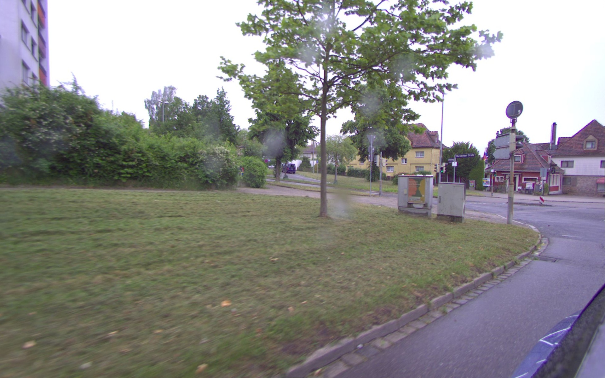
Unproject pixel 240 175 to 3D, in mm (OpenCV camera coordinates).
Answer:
(-3305, -552, 17831)

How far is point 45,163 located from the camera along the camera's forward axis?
11.4 metres

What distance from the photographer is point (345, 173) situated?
62.9 meters

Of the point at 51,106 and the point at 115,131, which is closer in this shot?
the point at 51,106

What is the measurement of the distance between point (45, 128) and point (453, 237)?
46.1 ft

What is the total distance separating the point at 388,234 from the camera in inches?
288

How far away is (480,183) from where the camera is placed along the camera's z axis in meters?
44.6

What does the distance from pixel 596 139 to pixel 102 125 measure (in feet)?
206

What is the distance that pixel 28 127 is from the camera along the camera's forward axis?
11.5 m

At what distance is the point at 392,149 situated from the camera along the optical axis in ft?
160

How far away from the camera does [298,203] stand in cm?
1137

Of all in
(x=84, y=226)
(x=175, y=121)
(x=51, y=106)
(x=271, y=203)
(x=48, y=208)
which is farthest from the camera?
(x=175, y=121)

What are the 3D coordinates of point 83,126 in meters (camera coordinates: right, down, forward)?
(-8.61, -2.27, 12.54)

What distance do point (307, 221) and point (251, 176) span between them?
13709mm

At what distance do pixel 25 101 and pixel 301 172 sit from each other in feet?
172

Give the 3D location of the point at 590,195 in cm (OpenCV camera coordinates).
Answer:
(3914, 135, 4192)

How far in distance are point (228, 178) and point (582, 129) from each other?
59.0m

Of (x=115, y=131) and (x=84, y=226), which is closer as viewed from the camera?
(x=84, y=226)

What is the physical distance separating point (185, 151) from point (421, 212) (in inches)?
450

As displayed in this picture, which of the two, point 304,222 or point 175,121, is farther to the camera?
point 175,121

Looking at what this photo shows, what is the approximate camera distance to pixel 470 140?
4568 centimetres

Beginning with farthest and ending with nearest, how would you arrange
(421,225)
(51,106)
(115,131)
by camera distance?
(115,131)
(51,106)
(421,225)

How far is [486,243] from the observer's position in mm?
7020
